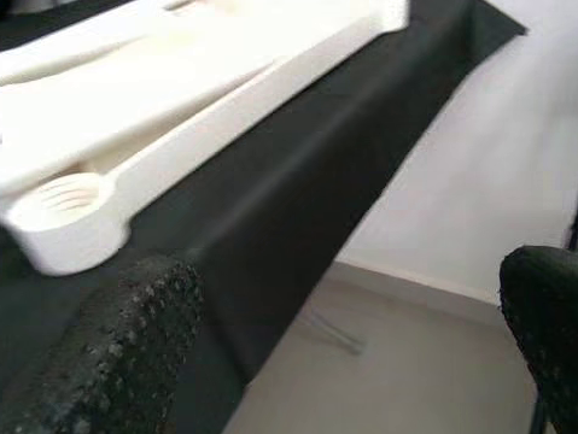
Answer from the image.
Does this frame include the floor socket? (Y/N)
N
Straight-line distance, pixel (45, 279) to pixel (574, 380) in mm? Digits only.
269
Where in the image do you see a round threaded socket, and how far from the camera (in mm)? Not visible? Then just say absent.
(60, 200), 278 mm
